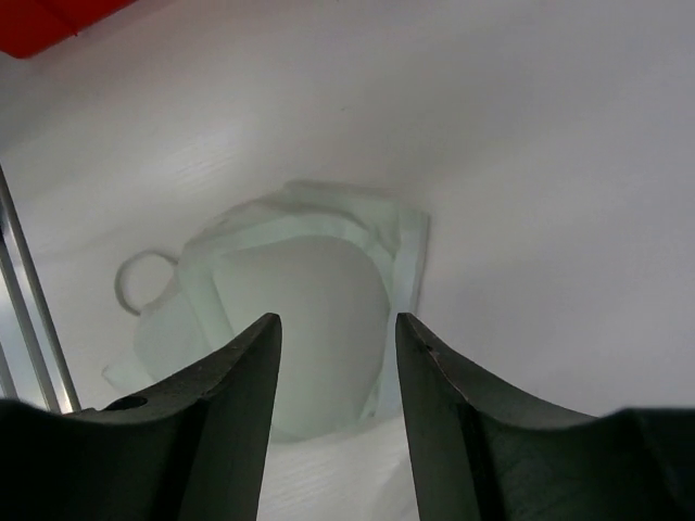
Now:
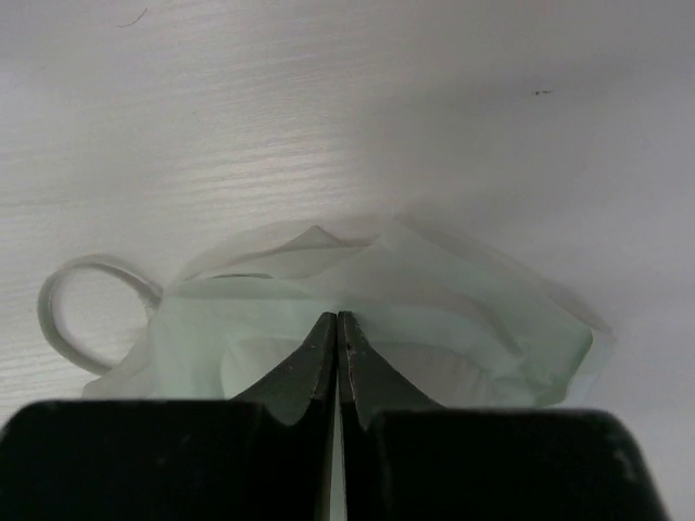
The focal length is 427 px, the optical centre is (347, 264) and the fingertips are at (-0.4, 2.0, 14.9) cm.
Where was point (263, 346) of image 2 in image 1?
[232, 255]
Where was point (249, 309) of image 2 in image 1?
[223, 242]
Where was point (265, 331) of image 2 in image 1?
[232, 248]
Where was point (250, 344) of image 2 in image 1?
[226, 255]
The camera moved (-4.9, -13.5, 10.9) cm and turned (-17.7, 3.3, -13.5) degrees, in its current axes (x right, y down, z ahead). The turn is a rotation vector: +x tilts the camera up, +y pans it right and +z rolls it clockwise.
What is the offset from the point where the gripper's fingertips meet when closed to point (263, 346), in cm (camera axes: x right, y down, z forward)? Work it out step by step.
Same point in image 1: (232, 255)
Lens distortion: small
Without the rotation = (232, 255) rotated by (17.7, -3.3, 13.5) degrees = (219, 85)
Disparity in y = 85 - 346 = -261 px
Pixels from centre = 85 - 264 = -179 px
Depth = (focal length * move down - pixels from centre * move ahead) / disparity = (427 * (-13.5) - (-179) * 10.9) / (-261) = (-5764.5 - (-1951.1)) / (-261) = -3813.4 / (-261) = 14.6 cm
Right of the camera = (x - centre x) * depth / focal length = (263 - 347) * 14.6 / 427 = -2.9 cm
Down from the camera = (y - centre y) * depth / focal length = (346 - 264) * 14.6 / 427 = 2.8 cm
Offset = (right, down, depth) - fingertips = (-2.9, 2.8, 14.6) - (-0.4, 2.0, 14.9) = (-2.5, 0.8, -0.3) cm
Between the fingers? maybe
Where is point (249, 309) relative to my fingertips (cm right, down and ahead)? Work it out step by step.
Same point in image 1: (223, 242)
Lens distortion: small
Without the rotation = (223, 242) rotated by (17.7, -3.3, 13.5) degrees = (211, 67)
Disparity in y = 67 - 309 = -242 px
Pixels from centre = 67 - 264 = -197 px
Depth = (focal length * move down - pixels from centre * move ahead) / disparity = (427 * (-13.5) - (-197) * 10.9) / (-242) = (-5764.5 - (-2147.3)) / (-242) = -3617.2 / (-242) = 14.9 cm
Right of the camera = (x - centre x) * depth / focal length = (249 - 347) * 14.9 / 427 = -3.4 cm
Down from the camera = (y - centre y) * depth / focal length = (309 - 264) * 14.9 / 427 = 1.6 cm
Offset = (right, down, depth) - fingertips = (-3.4, 1.6, 14.9) - (-0.4, 2.0, 14.9) = (-3.0, -0.4, 0.0) cm
Between the fingers? maybe
